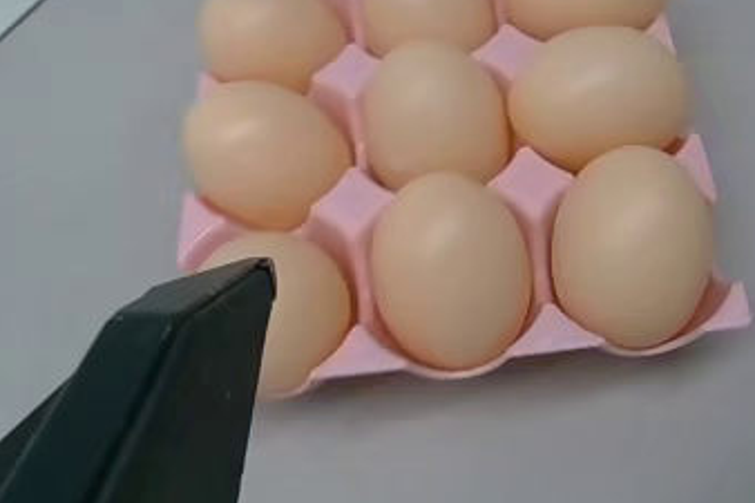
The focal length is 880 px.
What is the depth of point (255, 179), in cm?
22.1
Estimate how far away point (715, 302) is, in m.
0.204
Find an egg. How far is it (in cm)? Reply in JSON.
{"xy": [631, 242], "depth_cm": 19.9}
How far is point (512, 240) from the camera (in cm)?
20.8
